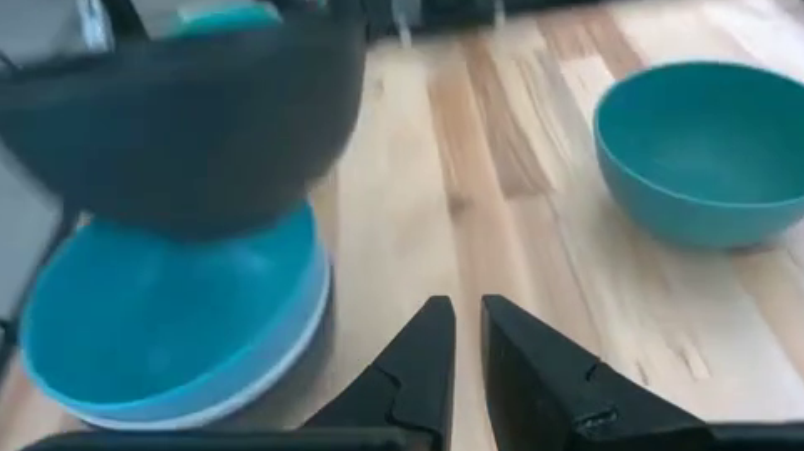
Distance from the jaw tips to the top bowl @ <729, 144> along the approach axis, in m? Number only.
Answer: 0.295
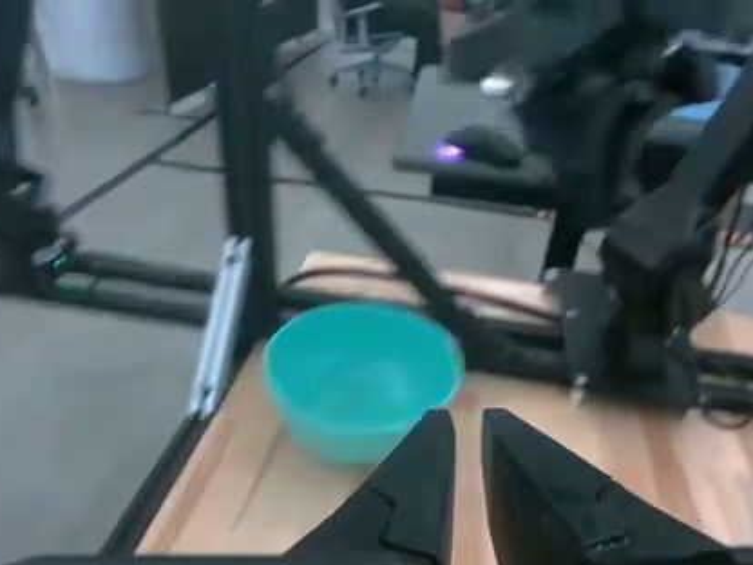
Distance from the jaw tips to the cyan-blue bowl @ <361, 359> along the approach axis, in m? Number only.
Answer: 0.369
